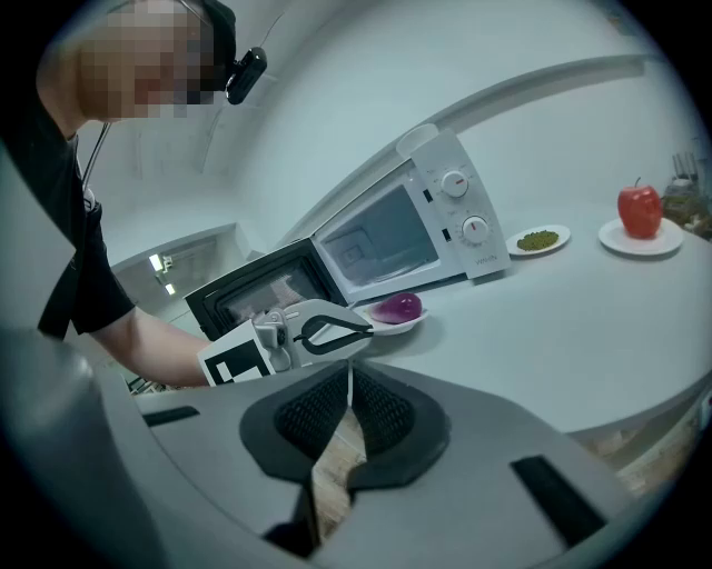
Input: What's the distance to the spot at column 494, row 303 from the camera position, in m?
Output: 0.201 meters
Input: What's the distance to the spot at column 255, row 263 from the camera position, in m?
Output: 0.366 meters
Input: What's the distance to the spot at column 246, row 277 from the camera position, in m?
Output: 0.352 meters
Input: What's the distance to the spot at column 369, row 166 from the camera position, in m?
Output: 1.272 meters
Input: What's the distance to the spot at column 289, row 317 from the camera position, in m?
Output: 0.193 meters
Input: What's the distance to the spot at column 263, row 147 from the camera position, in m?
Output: 1.576 meters
